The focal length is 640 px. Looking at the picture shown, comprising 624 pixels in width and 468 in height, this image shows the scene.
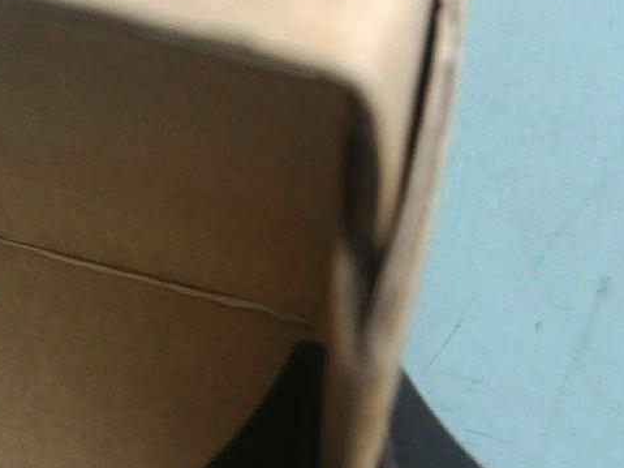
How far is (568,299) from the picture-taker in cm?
29.3

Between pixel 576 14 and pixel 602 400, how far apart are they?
197 mm

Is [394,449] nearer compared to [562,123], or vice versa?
[394,449]

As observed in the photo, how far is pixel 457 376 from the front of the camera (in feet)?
0.924

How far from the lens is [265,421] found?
9.0 cm

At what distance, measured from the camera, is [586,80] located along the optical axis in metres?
0.325

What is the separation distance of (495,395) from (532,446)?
0.025 m

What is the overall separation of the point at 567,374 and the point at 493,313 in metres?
0.041

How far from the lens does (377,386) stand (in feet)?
0.330

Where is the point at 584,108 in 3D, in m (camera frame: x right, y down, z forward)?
(0.137, -0.063, 0.320)

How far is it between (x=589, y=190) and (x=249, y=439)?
268mm

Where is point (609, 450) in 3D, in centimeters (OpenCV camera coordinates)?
(12.7, 9.3, 27.6)

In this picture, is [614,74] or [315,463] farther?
[614,74]

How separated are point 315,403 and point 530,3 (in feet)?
1.000

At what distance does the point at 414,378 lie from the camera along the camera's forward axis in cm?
28.1

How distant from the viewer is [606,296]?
294 millimetres

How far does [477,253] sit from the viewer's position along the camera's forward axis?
0.975 ft

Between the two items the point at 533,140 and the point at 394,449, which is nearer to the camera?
the point at 394,449

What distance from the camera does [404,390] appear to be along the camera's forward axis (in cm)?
9.9

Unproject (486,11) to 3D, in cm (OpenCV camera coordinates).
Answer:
(9.2, -11.7, 33.4)

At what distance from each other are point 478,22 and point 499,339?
16.4 cm
